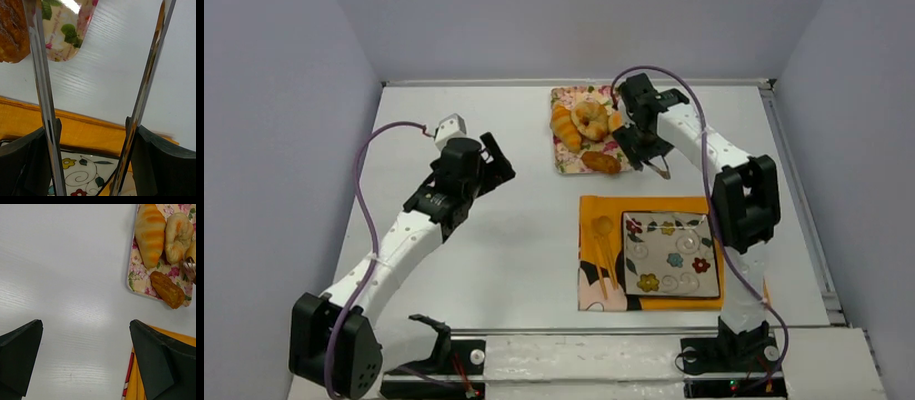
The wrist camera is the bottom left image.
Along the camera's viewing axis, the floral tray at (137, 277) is 37.1 cm out.
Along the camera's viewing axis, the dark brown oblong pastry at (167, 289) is 36.6 cm out.
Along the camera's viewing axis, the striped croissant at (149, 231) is 33.3 cm out.
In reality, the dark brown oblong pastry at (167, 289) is 4.2 cm wide.
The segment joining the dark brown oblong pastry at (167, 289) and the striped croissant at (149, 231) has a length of 13.3 cm.
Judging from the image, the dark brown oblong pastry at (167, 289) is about 10.2 cm long.
